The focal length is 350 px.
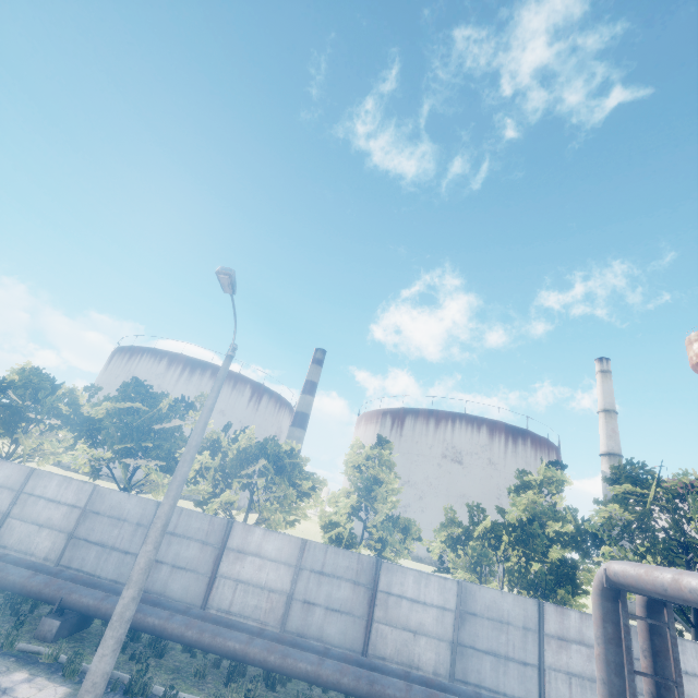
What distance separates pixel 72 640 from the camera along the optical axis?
9961 millimetres

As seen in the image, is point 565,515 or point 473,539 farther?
point 565,515

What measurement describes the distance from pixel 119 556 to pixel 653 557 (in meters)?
20.2

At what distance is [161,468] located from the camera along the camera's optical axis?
56.0ft

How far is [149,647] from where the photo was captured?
34.5ft

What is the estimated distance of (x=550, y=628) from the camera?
1205 centimetres

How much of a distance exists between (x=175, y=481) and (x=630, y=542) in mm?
18221

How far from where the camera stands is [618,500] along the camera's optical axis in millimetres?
15086

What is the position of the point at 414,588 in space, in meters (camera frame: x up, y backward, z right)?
(-8.50, -12.39, 2.34)

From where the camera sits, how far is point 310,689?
31.8ft

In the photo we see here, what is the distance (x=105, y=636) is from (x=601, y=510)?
18.1 meters

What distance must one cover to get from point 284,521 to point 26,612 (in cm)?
970

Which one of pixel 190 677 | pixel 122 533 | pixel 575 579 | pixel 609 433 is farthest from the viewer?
pixel 609 433

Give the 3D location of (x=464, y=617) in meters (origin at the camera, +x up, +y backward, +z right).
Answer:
(-9.39, -12.19, 4.02)

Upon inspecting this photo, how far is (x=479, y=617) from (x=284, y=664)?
6.98 meters

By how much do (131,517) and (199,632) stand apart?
588 centimetres

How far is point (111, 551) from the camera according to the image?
13039 millimetres

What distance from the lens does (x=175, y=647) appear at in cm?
1106

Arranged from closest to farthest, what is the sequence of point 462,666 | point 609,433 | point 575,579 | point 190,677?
point 190,677
point 462,666
point 575,579
point 609,433

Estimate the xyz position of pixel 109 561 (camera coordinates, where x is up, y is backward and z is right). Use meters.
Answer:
(-7.85, -12.91, -8.86)

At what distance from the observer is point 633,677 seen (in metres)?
7.49

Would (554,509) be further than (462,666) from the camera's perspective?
Yes

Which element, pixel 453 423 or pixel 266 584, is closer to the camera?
pixel 266 584
